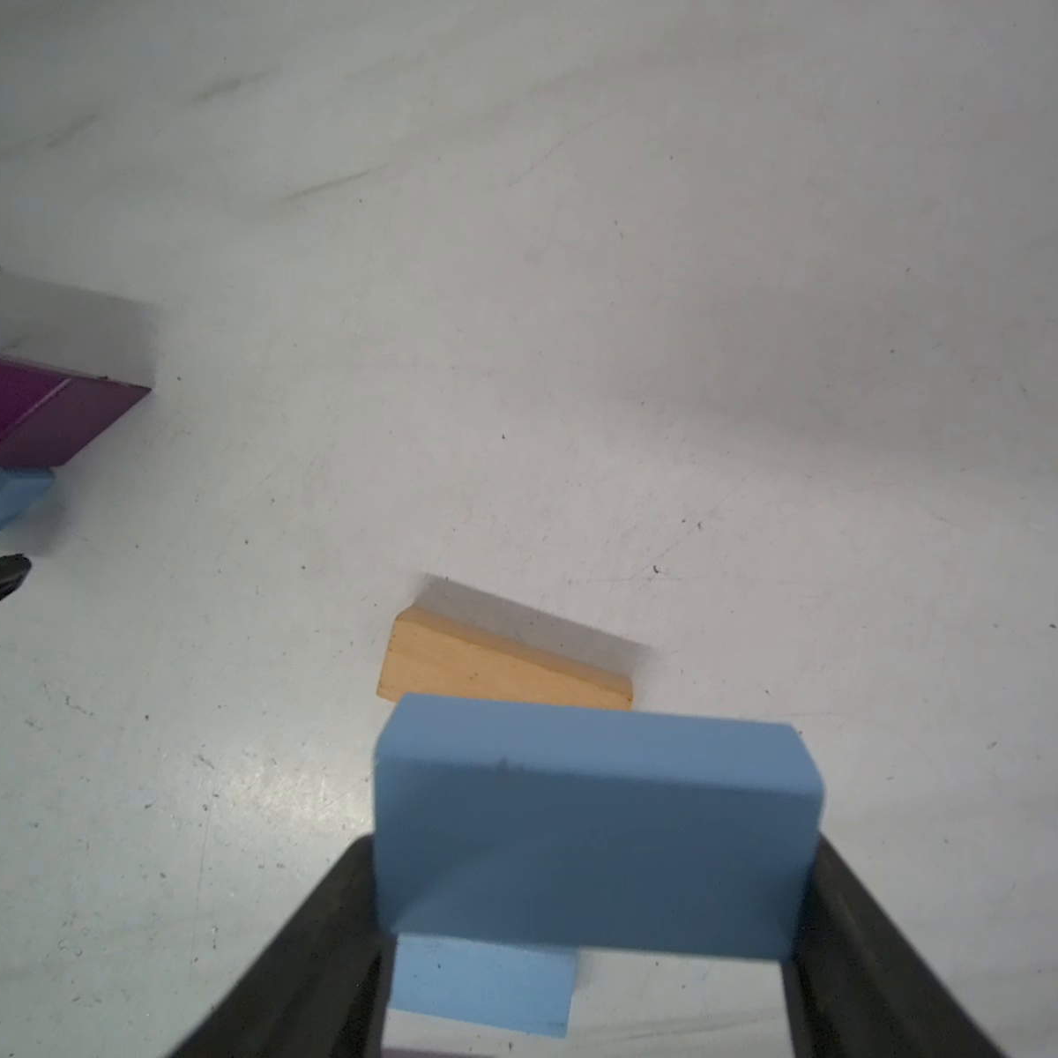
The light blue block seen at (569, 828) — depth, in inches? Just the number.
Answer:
3
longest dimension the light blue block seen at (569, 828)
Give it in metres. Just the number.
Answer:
0.06
